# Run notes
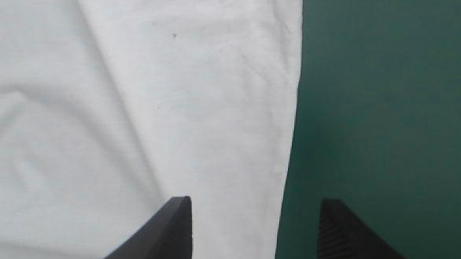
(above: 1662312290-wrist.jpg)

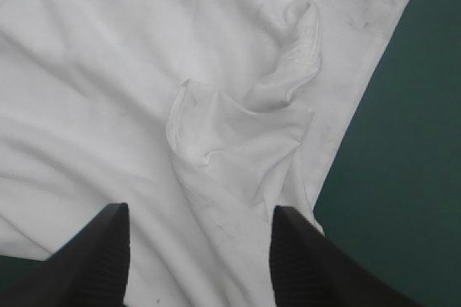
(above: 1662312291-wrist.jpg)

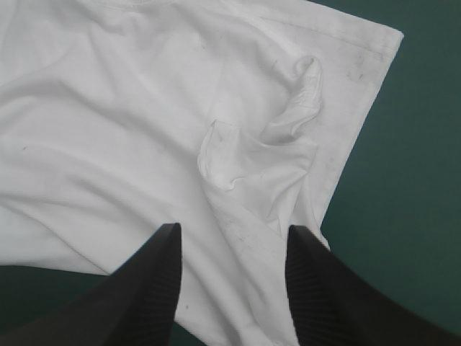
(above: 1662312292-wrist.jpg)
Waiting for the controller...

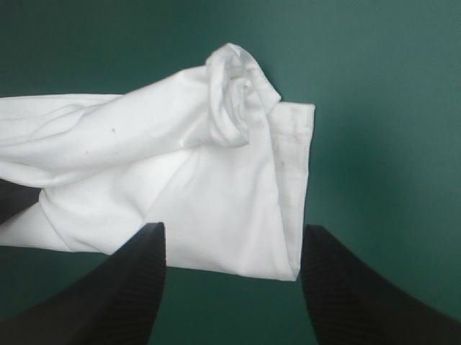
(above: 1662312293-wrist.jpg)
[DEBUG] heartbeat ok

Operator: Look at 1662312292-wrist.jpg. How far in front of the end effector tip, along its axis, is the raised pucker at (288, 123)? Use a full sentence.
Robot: Along the gripper's pointing direction, the raised pucker at (288, 123) lies ahead of the fingertips by 168 millimeters.
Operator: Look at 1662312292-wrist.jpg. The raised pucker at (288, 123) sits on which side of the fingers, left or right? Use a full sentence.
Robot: The lateral correction needed for the raised pucker at (288, 123) is to the right.
